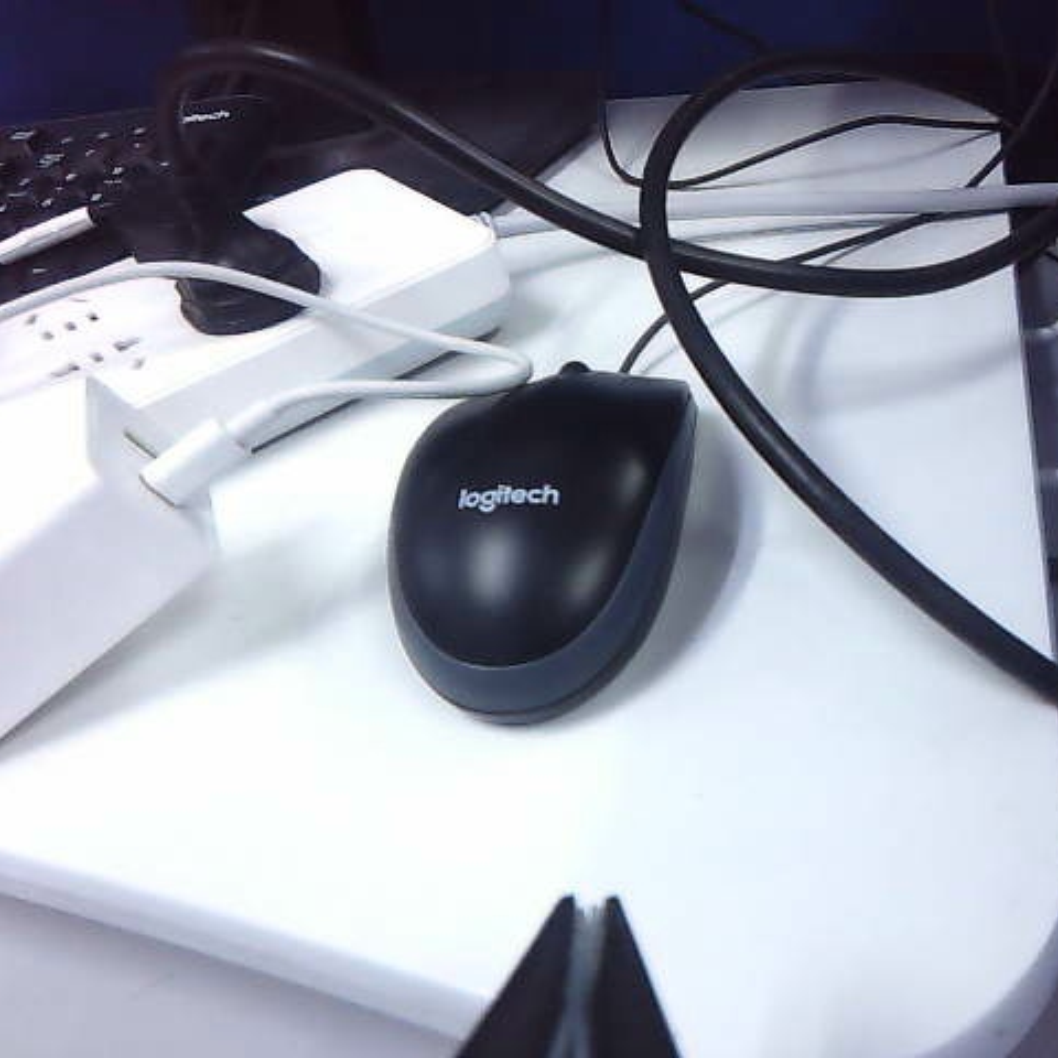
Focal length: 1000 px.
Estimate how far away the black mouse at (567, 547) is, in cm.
20.3
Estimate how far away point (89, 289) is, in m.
0.304
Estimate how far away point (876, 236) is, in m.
0.350
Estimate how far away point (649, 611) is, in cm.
19.7
